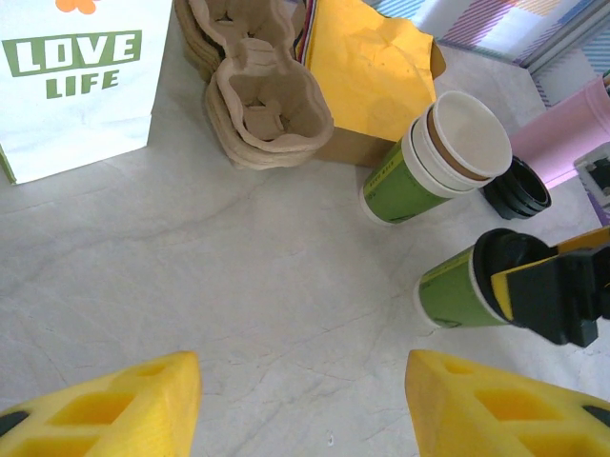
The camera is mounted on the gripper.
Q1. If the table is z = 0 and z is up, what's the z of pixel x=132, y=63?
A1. 11.1 cm.

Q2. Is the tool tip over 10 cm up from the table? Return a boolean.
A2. True.

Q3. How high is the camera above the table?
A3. 32.1 cm.

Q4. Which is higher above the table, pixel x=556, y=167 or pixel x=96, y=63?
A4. Pixel x=96, y=63.

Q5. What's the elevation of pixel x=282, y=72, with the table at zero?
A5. 6.5 cm.

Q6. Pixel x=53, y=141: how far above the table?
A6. 4.7 cm.

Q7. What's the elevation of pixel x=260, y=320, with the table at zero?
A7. 0.0 cm.

